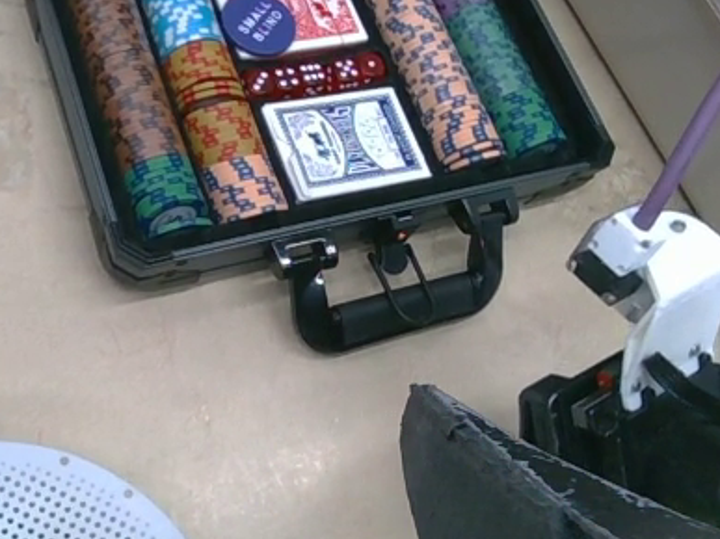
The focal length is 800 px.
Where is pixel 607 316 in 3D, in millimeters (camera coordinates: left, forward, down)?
(-152, 541, 30)

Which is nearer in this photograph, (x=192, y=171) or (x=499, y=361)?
(x=192, y=171)

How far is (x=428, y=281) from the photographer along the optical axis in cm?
47.4

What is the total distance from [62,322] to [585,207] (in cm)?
35.3

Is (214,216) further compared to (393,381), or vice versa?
(393,381)

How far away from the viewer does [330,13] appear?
0.516 metres

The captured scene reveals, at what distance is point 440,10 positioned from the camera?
0.544 m

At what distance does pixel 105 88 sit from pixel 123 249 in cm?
10.0

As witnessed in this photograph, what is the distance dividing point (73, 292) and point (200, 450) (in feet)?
0.352

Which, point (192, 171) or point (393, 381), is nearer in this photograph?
point (192, 171)

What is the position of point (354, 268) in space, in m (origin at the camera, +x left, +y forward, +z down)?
(0.005, 0.476, -0.001)

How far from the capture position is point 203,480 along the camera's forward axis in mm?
401

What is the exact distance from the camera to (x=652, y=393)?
0.345 meters

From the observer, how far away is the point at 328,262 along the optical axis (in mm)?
431

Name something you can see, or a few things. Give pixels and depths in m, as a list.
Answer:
- blue button [259,25]: 0.486 m

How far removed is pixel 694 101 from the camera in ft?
1.848

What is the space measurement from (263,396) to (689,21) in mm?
360

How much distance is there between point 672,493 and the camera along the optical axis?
0.340m
